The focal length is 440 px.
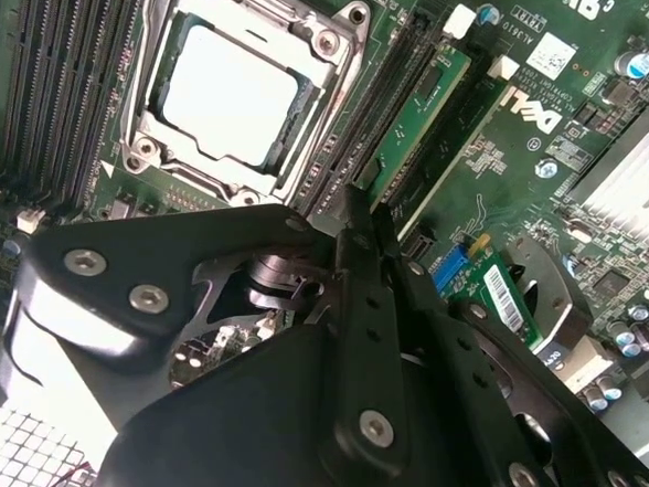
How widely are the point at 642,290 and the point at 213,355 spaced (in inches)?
8.29

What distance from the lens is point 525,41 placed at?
0.150 m

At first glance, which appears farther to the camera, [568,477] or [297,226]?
[297,226]

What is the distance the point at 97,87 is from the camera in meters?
0.169

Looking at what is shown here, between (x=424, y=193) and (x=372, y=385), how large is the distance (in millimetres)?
97

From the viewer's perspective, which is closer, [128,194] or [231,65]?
[231,65]

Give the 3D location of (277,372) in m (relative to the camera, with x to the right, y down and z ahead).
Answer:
(-0.008, 0.022, 0.075)

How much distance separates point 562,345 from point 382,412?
0.280 ft

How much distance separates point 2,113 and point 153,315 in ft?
0.548

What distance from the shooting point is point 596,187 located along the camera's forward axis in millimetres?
160

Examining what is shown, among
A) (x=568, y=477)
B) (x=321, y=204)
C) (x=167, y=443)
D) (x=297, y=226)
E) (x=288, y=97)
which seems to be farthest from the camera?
(x=321, y=204)

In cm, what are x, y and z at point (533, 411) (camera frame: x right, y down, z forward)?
(4.8, 3.8, 9.9)

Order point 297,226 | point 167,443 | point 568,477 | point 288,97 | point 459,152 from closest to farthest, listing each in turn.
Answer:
1. point 167,443
2. point 568,477
3. point 297,226
4. point 459,152
5. point 288,97

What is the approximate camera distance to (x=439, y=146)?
0.524ft

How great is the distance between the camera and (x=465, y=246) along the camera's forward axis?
0.191m

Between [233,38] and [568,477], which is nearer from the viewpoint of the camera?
[568,477]

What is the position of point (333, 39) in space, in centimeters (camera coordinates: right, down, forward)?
(0.3, -7.1, 15.1)

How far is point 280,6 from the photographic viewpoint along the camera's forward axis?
0.484 ft

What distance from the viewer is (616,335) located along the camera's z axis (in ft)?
0.654

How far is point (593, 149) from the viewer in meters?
0.166

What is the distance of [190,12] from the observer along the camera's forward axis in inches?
5.90
